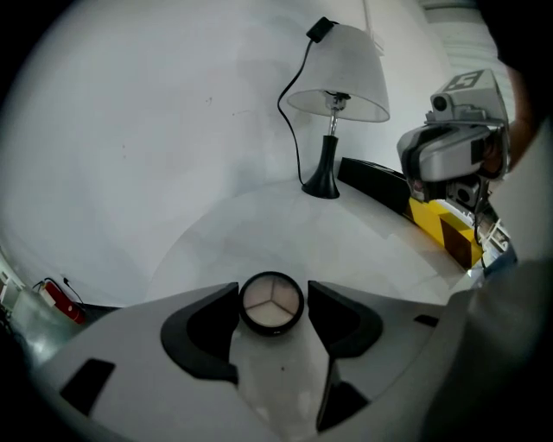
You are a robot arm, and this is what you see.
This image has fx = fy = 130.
Q: Out of the round compact at (271, 305) and the white counter at (284, 232), which one is the farther away?
A: The white counter
Q: Can you tell me which is farther away, the point at (181, 257) or the point at (225, 216)?
A: The point at (225, 216)
Q: What's the distance to the point at (367, 158) from the camera position?
A: 45.8 cm
Q: Which is farther away in this picture, the point at (250, 272) or the point at (297, 235)?
A: The point at (297, 235)
Q: How far away from the viewer does the point at (216, 223) sit?
A: 19.2 cm
